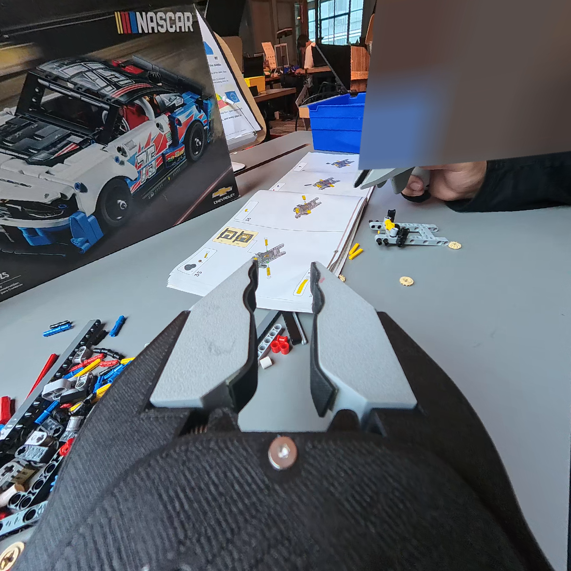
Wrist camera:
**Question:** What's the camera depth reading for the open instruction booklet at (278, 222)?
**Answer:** 14.5 in from the camera.

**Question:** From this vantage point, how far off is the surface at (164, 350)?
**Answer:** It's roughly 3.0 in from the lens.

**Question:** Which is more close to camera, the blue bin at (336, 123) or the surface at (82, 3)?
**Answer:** The surface at (82, 3) is closer to the camera.

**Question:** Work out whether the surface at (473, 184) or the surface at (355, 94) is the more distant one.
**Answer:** The surface at (355, 94) is the more distant one.

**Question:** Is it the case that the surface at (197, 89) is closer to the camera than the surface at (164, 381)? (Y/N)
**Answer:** N

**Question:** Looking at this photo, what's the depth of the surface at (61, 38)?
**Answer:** The surface at (61, 38) sits about 9.7 in away.

